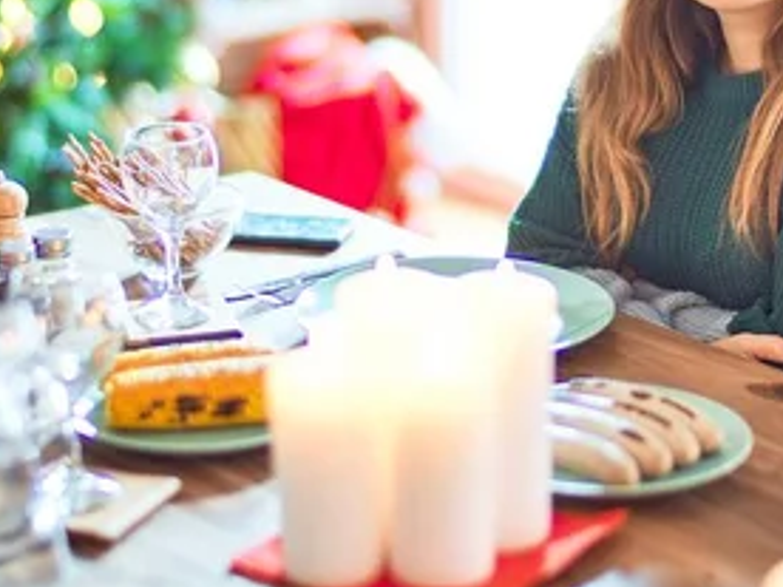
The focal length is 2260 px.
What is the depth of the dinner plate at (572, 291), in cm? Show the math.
Edges: (306, 287), (615, 317)
Real span: about 27.9 cm
Apparent span = sqrt((615 - 306)^2 + (317 - 287)^2) = 310 px
Distance = focal length * real span / apparent span = 2260 * 27.9 / 310 = 203.4 cm
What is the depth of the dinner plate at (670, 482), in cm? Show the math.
Edges: (554, 471), (749, 458)
Real span: about 14.2 cm
Apparent span = sqrt((749 - 554)^2 + (471 - 458)^2) = 195 px
Distance = focal length * real span / apparent span = 2260 * 14.2 / 195 = 164.6 cm
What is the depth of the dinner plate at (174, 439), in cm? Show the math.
Edges: (81, 421), (266, 448)
Real span: about 14.2 cm
Apparent span = sqrt((266 - 81)^2 + (448 - 421)^2) = 187 px
Distance = focal length * real span / apparent span = 2260 * 14.2 / 187 = 171.6 cm
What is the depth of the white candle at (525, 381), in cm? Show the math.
Edges: (506, 262), (543, 541)
Real span: about 18.7 cm
Apparent span = sqrt((543 - 506)^2 + (541 - 262)^2) = 281 px
Distance = focal length * real span / apparent span = 2260 * 18.7 / 281 = 150.4 cm
